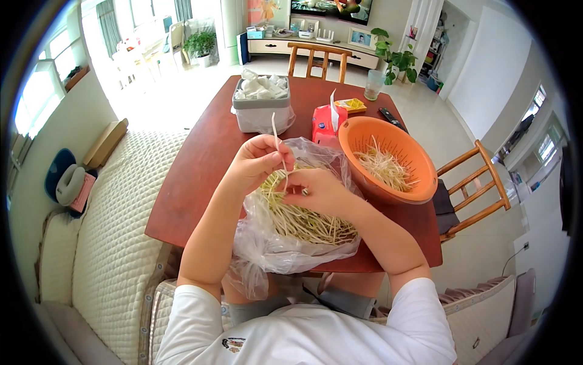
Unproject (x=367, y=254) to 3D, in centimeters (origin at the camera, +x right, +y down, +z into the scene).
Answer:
(15.1, 12.9, 32.6)

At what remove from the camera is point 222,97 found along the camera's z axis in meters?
0.633

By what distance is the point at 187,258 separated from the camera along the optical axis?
28.8 cm

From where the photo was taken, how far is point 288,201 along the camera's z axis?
298 mm

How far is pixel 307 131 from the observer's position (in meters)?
0.552

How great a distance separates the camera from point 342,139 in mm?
388

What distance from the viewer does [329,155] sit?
382mm

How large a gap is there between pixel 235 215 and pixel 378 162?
33.6 centimetres

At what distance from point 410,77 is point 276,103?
2209 mm

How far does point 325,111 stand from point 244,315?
0.623 m

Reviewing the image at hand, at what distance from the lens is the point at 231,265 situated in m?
0.356

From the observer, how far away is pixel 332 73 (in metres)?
2.349

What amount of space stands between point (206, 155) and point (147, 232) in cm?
26.5

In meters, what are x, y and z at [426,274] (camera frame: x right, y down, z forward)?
(0.267, 0.169, 0.265)

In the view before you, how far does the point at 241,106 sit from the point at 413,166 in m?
0.488

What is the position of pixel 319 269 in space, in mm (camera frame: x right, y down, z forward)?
(56, 160, 343)

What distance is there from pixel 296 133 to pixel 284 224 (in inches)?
12.20

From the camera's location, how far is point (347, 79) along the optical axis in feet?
8.785
